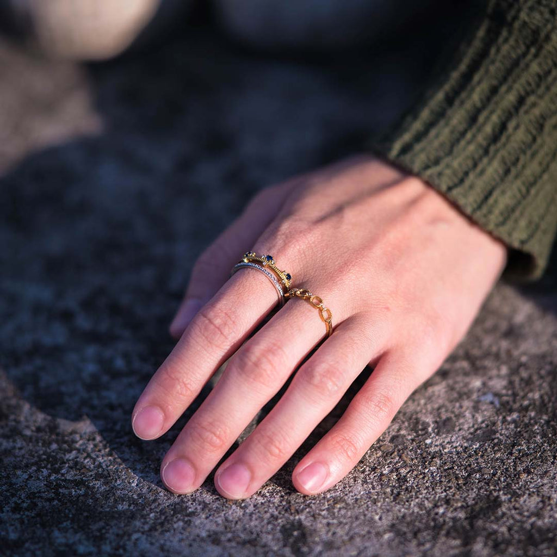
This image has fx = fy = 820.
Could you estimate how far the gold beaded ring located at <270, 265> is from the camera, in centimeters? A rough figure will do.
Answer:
28
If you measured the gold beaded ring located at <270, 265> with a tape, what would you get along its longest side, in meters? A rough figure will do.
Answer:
0.02
